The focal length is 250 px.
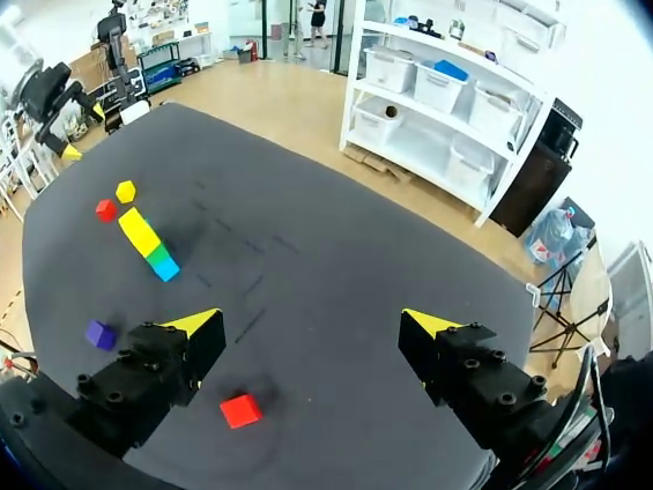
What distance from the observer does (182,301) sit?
27.7 cm

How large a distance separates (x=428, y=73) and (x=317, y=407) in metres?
1.392

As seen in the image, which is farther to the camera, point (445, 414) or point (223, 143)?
point (223, 143)

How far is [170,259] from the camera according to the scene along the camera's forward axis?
0.277 m

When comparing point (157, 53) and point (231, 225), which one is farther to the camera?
point (157, 53)

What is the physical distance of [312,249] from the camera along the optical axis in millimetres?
344

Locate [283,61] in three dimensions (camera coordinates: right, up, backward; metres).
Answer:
(-0.672, 2.897, -3.041)

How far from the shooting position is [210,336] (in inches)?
3.58

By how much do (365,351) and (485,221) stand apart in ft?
5.030

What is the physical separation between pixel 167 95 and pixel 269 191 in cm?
325.3

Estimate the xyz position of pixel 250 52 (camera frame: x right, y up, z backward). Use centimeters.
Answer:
(-119.8, 301.1, -282.5)

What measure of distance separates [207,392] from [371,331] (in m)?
0.209

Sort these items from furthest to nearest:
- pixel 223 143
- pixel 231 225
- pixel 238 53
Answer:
1. pixel 238 53
2. pixel 223 143
3. pixel 231 225

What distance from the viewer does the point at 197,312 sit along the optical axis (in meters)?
0.272

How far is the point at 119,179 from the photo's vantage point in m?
0.399

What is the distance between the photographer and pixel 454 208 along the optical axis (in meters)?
1.422

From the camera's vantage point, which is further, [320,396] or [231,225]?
[231,225]

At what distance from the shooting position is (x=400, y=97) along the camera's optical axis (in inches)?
44.70

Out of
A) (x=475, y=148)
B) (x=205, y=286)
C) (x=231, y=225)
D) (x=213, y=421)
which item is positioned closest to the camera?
(x=213, y=421)

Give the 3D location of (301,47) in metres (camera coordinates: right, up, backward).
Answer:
(-0.401, 3.196, -3.012)

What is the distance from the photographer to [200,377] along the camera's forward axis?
0.076 m

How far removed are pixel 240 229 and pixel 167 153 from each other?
1.073 feet

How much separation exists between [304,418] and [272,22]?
4.764 m
